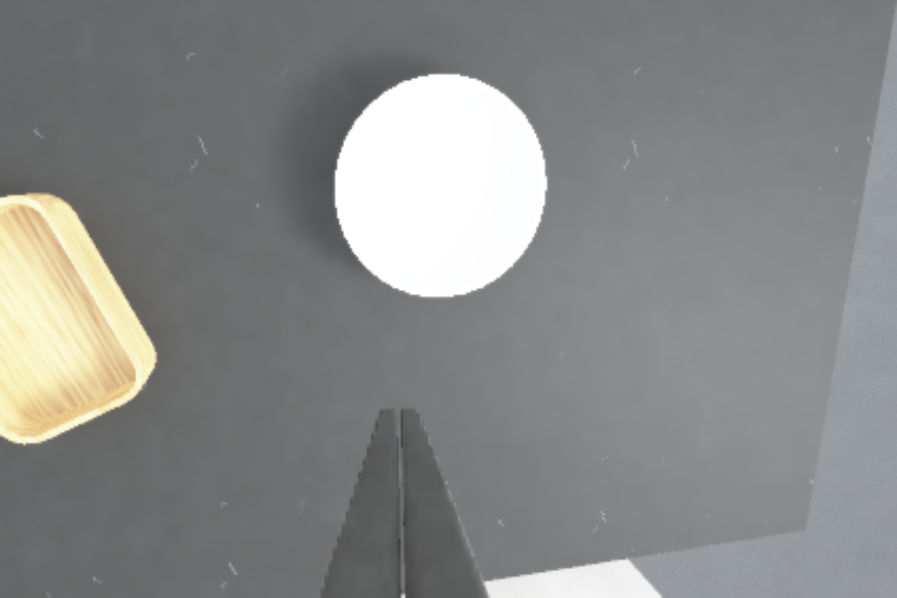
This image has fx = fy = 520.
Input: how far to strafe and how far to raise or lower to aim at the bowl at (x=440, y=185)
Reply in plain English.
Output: Needs 29 mm right and 17 mm up to point at the bowl.
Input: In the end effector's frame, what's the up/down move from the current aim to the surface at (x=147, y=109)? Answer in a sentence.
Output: Nudge it 65 mm up.
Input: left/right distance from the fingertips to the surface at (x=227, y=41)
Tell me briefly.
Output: From here, 94 mm left.
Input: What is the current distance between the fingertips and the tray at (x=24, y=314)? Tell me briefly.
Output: About 247 mm.
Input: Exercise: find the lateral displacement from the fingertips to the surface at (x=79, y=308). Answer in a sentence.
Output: That's 181 mm left.
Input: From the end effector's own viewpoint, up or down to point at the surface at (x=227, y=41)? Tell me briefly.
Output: Up from the camera's view.
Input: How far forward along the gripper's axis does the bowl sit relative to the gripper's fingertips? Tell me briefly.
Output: Approximately 191 mm.
